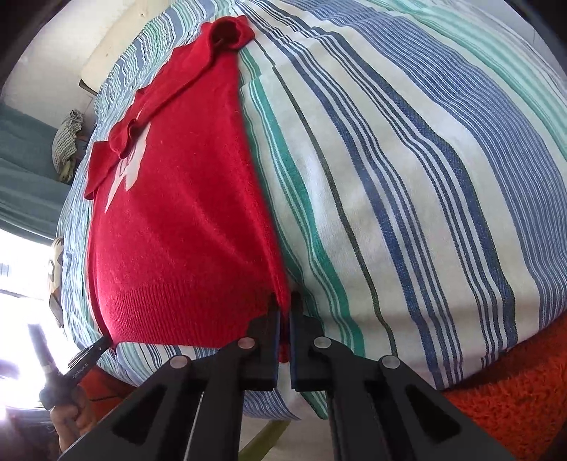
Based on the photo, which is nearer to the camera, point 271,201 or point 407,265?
point 407,265

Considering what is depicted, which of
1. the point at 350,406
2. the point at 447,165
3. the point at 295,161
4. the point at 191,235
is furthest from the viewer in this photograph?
the point at 191,235

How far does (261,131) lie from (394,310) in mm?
127

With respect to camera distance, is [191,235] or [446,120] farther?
[191,235]

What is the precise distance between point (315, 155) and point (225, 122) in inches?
3.33

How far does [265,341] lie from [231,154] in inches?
4.50

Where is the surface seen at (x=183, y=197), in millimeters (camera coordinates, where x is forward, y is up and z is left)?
(140, 33, 72)

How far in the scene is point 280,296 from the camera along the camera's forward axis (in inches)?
4.03

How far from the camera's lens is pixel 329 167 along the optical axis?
9.9 centimetres

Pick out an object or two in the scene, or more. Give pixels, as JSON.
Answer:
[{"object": "teal curtain", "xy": [25, 170]}]

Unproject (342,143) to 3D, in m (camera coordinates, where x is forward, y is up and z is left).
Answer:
(0.097, 0.050, -0.028)

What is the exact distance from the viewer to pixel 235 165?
0.13 metres

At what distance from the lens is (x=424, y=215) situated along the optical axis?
75 millimetres

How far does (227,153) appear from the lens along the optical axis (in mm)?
134

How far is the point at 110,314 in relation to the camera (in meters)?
0.17

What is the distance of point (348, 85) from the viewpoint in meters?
0.10

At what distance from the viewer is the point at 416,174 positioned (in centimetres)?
7.9

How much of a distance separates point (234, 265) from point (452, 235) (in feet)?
0.35
